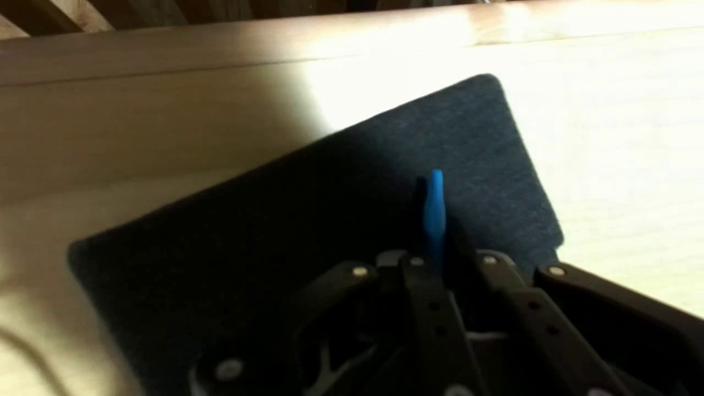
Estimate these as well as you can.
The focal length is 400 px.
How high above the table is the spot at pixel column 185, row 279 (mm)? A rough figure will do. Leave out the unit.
21
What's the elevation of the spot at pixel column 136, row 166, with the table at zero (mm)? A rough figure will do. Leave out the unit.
0
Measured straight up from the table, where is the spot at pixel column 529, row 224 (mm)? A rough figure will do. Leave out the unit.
17
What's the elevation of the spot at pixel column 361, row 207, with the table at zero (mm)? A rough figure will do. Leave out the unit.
22
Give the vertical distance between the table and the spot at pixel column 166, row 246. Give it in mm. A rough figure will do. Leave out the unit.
21
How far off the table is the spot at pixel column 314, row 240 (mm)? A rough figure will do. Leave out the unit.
22
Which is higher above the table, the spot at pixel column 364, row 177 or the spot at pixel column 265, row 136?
spot at pixel column 364, row 177
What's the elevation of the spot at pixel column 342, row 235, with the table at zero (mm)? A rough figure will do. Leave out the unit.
22
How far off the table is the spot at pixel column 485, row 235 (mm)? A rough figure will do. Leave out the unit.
18
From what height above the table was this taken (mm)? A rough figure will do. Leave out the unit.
195
